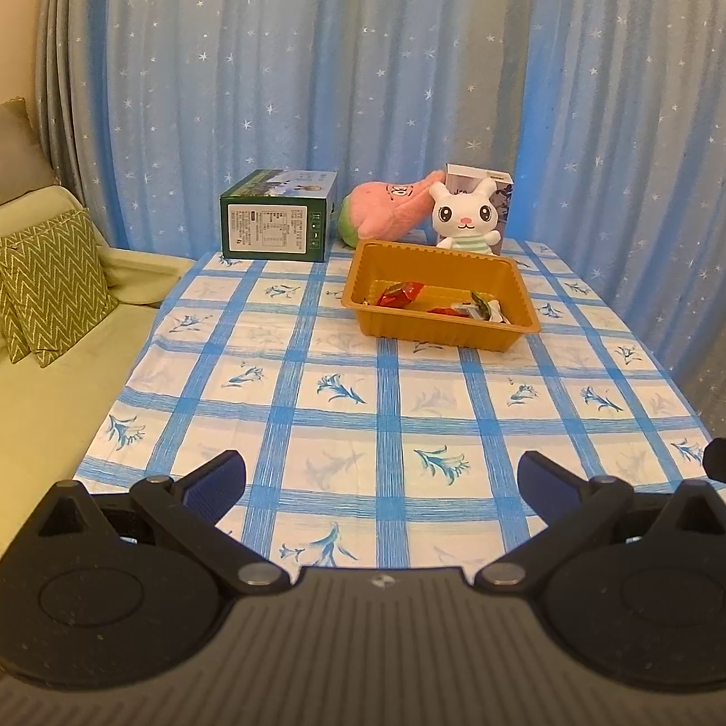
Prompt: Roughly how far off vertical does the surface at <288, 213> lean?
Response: 4°

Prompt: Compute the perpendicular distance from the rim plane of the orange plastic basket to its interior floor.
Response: 6.4 centimeters

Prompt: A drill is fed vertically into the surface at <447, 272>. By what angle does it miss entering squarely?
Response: 82°

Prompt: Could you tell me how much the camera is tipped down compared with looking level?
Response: 38°

